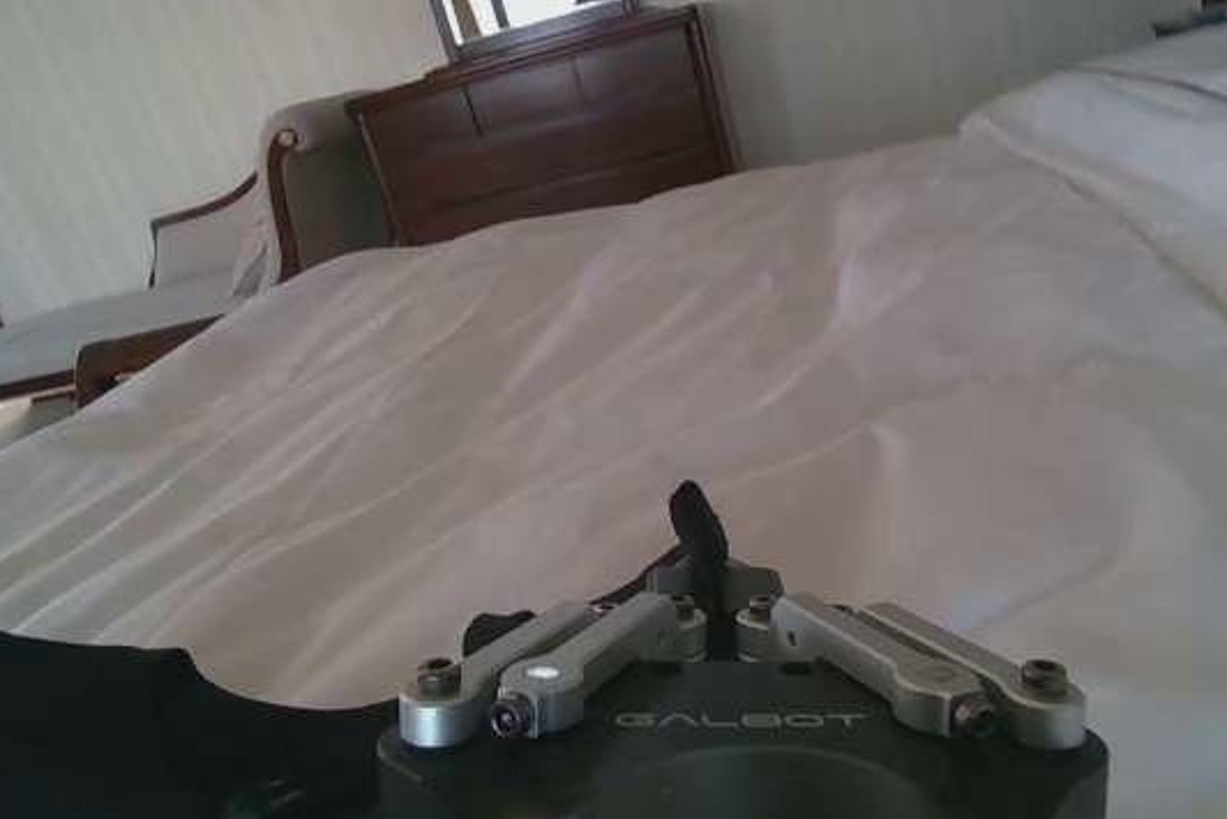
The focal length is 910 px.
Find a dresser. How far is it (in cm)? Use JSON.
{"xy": [596, 116], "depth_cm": 278.9}
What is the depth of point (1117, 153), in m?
0.847
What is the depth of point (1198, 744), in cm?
27.7
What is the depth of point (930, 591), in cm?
37.8
